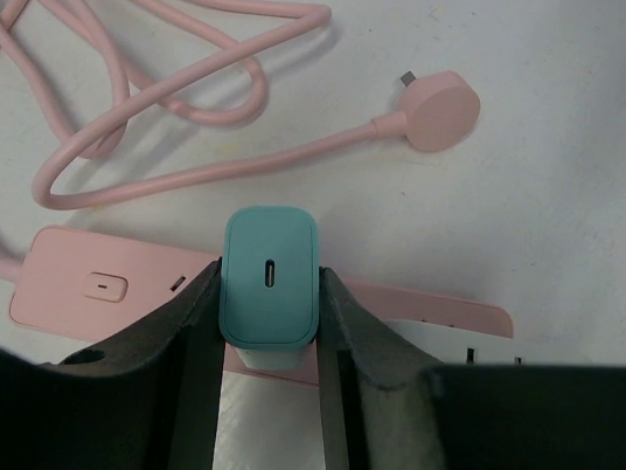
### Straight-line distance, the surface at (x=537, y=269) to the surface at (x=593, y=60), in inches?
5.0 inches

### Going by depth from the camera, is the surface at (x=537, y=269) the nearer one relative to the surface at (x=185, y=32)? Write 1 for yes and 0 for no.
1

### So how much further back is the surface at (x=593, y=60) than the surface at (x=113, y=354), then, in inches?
7.0 inches

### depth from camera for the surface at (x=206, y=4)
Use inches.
10.0 inches

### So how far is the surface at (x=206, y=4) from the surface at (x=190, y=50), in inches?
1.2 inches

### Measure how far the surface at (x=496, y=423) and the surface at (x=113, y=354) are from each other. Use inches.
2.4 inches

